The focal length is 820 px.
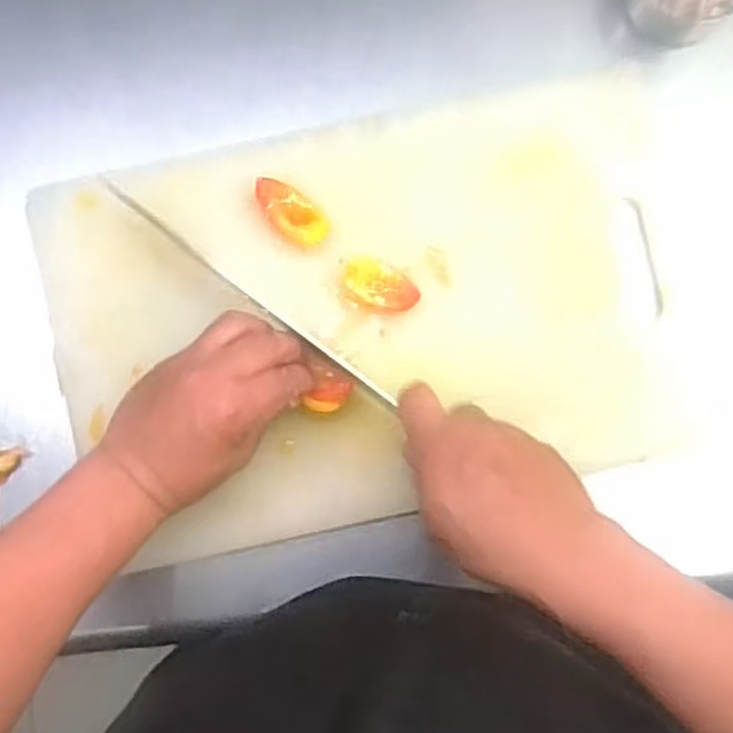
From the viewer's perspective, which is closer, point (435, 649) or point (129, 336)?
point (435, 649)

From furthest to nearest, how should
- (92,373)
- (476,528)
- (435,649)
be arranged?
(92,373), (476,528), (435,649)

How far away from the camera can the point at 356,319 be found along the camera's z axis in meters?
0.53

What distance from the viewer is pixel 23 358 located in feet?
1.68

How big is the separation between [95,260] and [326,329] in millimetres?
152

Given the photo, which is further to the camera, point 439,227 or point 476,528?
point 439,227

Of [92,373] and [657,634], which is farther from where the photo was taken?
[92,373]

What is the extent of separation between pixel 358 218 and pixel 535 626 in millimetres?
270

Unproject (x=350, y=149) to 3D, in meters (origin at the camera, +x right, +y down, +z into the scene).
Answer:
(-0.012, -0.136, 0.532)

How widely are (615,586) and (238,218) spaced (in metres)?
0.31

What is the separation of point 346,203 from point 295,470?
0.571 feet

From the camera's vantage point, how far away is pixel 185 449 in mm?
434

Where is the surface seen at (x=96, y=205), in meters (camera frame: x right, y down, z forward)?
(-0.170, -0.100, 0.510)

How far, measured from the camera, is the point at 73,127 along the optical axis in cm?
54.0

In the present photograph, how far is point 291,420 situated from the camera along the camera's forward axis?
515 millimetres

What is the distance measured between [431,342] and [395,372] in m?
0.03

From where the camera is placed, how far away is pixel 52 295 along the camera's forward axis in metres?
0.51

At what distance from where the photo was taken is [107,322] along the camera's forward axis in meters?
0.51

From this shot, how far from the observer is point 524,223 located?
0.54 m

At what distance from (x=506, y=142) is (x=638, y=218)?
0.315 feet

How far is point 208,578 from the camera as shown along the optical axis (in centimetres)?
51.6

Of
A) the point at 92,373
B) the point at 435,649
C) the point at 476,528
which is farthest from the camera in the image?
the point at 92,373

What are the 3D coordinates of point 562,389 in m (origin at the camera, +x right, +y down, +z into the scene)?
(0.125, 0.016, 0.543)
